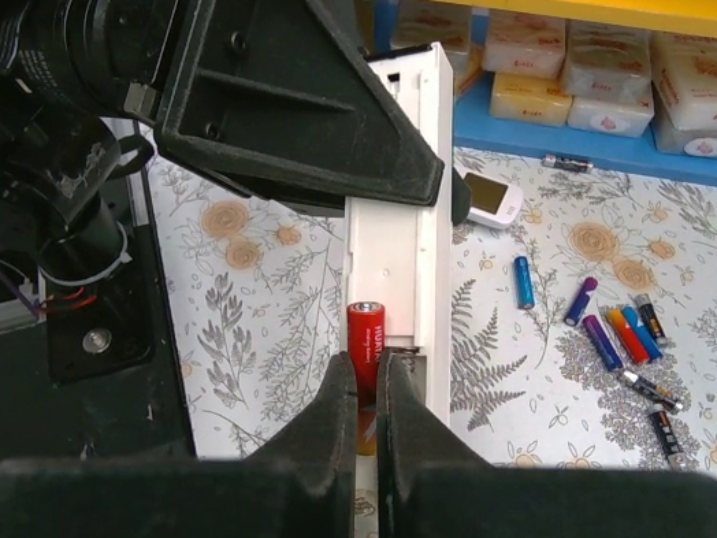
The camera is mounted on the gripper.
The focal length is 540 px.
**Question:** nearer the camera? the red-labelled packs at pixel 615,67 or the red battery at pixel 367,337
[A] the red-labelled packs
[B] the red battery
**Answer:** [B] the red battery

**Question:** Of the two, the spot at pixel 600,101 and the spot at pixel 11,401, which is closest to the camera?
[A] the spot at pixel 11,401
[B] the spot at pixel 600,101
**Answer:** [A] the spot at pixel 11,401

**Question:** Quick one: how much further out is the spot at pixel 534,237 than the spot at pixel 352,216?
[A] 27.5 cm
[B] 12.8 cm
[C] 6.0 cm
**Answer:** [A] 27.5 cm

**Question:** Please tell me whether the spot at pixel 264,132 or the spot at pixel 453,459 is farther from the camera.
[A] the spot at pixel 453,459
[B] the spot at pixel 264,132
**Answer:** [B] the spot at pixel 264,132

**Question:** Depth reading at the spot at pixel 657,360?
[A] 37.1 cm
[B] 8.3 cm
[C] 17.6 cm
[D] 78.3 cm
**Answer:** [A] 37.1 cm

